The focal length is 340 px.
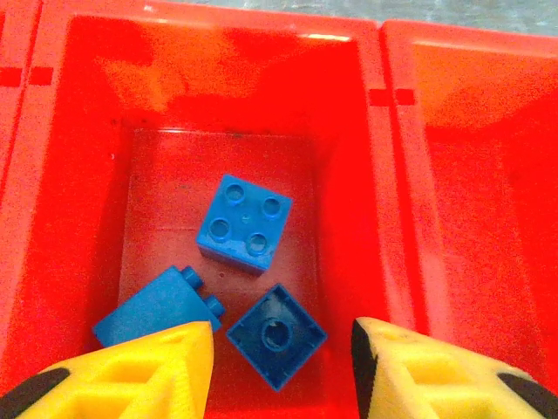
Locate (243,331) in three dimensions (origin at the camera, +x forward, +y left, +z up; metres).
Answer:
(0.146, 0.013, -0.051)

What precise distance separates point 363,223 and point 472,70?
8.6 centimetres

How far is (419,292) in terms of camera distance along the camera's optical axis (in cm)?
10.2

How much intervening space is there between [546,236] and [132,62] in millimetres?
217

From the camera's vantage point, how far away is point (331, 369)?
15.0 cm

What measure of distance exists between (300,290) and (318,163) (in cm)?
6.5

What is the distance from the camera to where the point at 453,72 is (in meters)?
0.14

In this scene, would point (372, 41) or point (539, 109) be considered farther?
point (539, 109)

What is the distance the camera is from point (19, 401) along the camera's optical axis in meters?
0.06

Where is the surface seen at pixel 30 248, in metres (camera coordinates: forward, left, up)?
(0.094, 0.068, -0.011)

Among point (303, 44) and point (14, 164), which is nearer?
point (14, 164)

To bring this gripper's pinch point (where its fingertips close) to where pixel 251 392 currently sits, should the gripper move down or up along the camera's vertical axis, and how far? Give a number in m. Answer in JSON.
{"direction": "down", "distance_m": 0.049}

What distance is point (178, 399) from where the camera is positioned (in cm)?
7.1

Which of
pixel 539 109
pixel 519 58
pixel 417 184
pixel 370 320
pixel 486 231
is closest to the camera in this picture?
pixel 370 320

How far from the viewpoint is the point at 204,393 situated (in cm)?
9.1

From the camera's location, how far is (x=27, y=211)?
9.5 centimetres

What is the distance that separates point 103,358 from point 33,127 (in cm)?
7.3

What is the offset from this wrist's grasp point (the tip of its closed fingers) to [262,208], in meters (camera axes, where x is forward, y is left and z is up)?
(0.046, 0.006, 0.036)

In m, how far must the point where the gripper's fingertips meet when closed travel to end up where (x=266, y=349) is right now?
0.06

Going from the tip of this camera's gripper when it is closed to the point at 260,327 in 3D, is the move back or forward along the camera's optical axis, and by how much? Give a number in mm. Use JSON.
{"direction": "forward", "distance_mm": 53}

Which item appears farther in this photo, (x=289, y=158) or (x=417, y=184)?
(x=289, y=158)

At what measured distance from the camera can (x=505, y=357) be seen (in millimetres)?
178

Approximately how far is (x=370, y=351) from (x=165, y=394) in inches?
1.70

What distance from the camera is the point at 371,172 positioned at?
0.373 feet

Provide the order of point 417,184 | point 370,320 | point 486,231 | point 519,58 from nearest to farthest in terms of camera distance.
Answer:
1. point 370,320
2. point 417,184
3. point 519,58
4. point 486,231

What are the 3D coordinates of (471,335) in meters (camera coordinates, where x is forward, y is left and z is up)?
(0.179, -0.104, -0.066)

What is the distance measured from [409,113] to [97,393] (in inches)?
4.65
